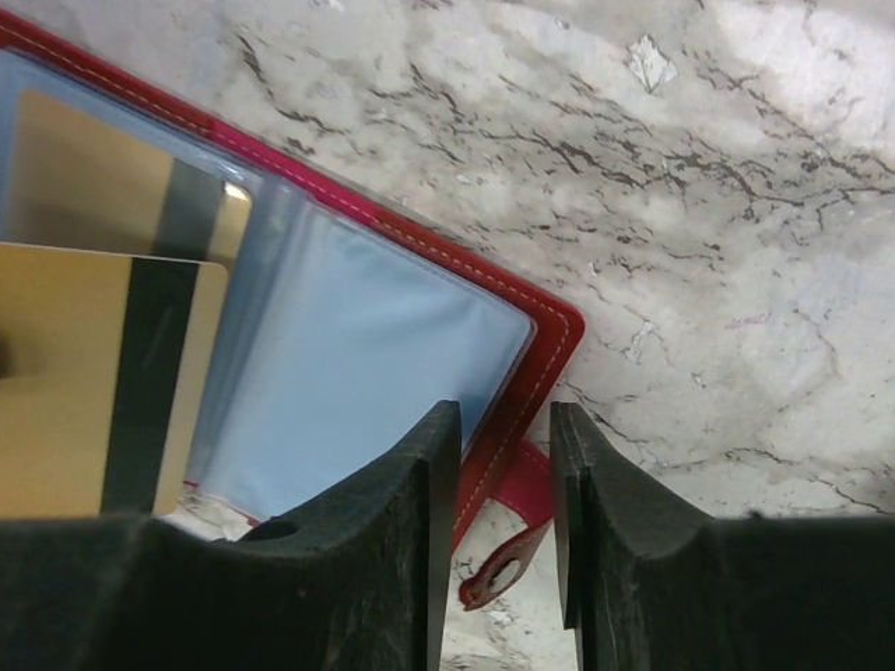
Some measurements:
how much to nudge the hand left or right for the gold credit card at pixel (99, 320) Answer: 8.9 centimetres left
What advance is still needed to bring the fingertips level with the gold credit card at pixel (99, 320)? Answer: 0.8 centimetres
